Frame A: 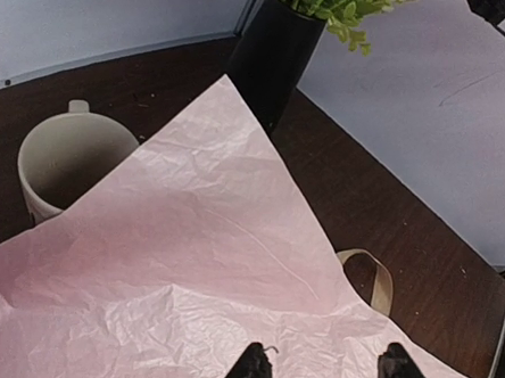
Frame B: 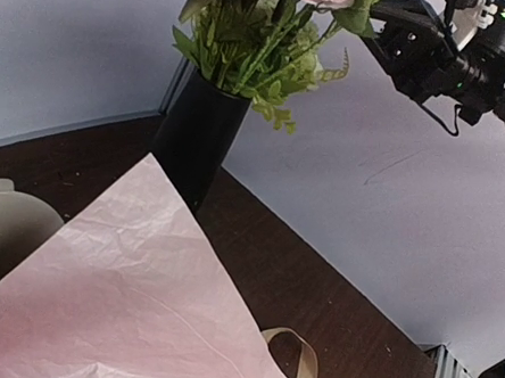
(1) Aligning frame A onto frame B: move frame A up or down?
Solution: down
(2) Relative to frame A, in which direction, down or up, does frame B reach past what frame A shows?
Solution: up
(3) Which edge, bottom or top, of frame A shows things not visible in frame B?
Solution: bottom
